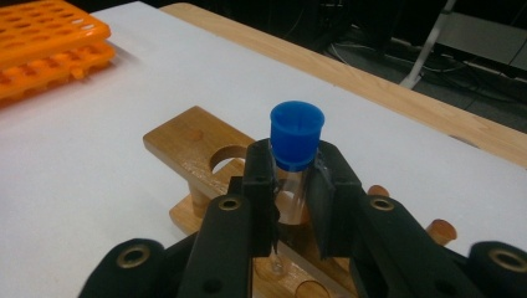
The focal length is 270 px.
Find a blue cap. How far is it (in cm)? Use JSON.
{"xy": [297, 117], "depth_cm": 7.1}
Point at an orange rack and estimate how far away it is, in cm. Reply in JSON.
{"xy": [54, 46], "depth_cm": 26.7}
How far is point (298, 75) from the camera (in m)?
0.340
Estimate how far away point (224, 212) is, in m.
0.064
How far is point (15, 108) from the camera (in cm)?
26.5
